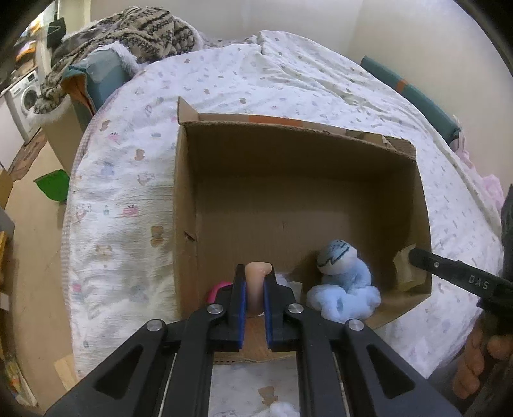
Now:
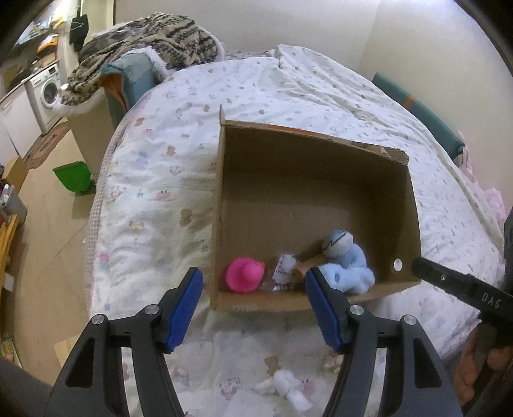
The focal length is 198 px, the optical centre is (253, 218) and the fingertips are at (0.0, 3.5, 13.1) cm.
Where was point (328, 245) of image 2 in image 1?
[327, 261]
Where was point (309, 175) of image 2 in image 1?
[299, 174]
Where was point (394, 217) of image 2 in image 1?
[401, 219]
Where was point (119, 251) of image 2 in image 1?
[90, 280]
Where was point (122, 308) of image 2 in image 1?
[101, 346]
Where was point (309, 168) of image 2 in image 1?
[299, 165]
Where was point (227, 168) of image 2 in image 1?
[197, 173]
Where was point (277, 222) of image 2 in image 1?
[264, 235]
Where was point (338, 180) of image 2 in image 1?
[334, 177]
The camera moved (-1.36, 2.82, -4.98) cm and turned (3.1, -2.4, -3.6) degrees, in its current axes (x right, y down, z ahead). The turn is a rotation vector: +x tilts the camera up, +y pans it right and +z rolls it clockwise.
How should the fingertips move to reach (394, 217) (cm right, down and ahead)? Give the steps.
Match in image 1: (401, 219)
Lens distortion: too large to triangulate
Estimated depth: about 26.3 cm
Right of the camera: about 23.0 cm
Down from the camera: about -0.1 cm
Offset = (right, down, depth) - fingertips = (23.0, -0.1, 26.3) - (0.0, 3.5, 13.1) = (23.0, -3.6, 13.2) cm
Between the fingers? no
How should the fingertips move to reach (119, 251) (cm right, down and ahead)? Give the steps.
Match in image 1: (90, 280)
Lens distortion: too large to triangulate
Estimated depth: about 22.9 cm
Right of the camera: about -18.9 cm
Down from the camera: about 4.7 cm
Offset = (right, down, depth) - fingertips = (-18.9, 4.7, 22.9) - (0.0, 3.5, 13.1) = (-18.9, 1.2, 9.8) cm
Between the fingers? no
